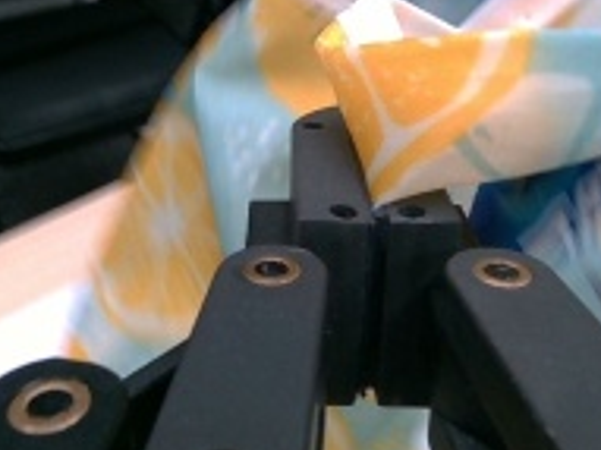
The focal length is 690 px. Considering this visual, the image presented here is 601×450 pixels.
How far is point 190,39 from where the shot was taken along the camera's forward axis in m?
1.201

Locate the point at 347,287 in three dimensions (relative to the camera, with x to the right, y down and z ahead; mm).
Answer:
(6, 8, 88)

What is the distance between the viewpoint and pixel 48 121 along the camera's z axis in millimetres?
992

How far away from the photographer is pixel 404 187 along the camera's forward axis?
9.6 centimetres

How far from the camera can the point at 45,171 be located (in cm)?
158.0

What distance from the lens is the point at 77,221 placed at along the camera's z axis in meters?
0.495

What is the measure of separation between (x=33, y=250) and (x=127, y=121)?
2.046 ft

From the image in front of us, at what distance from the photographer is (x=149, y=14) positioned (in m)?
1.259

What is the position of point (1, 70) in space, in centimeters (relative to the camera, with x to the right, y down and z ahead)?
(-47.4, -24.5, 106.6)

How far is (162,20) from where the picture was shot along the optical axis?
4.080ft

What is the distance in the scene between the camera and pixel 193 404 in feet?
0.191

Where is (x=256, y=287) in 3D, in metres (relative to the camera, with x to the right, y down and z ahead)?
(-0.005, 0.007, 0.074)

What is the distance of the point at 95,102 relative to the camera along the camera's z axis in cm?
102.7
